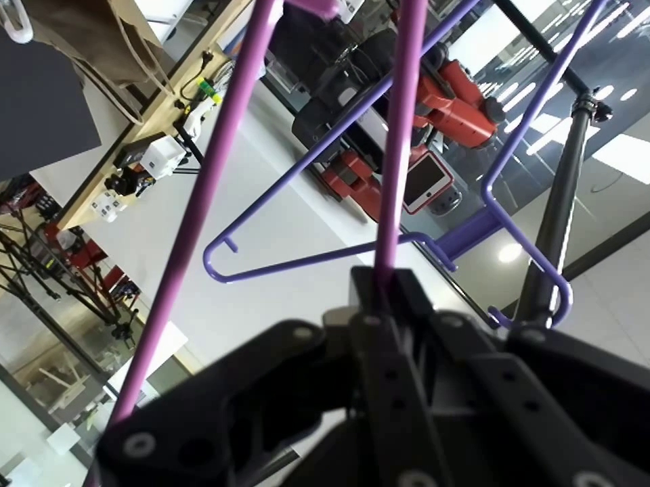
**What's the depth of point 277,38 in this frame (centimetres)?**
Maybe 198.4 cm.

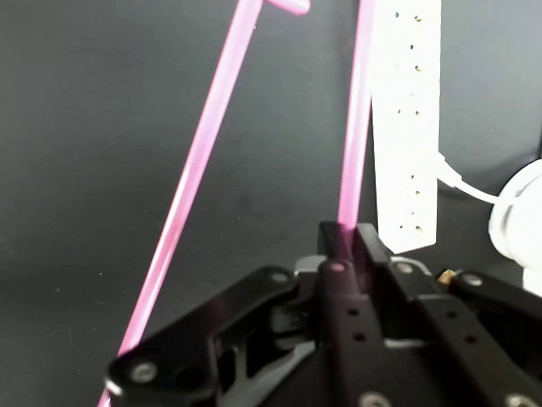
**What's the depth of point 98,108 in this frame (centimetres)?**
Maybe 36.3 cm.

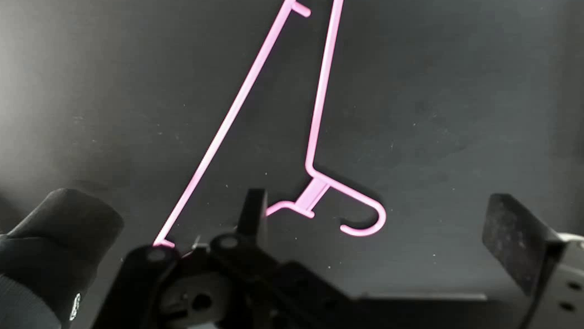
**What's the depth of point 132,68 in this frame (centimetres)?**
Maybe 36.1 cm.

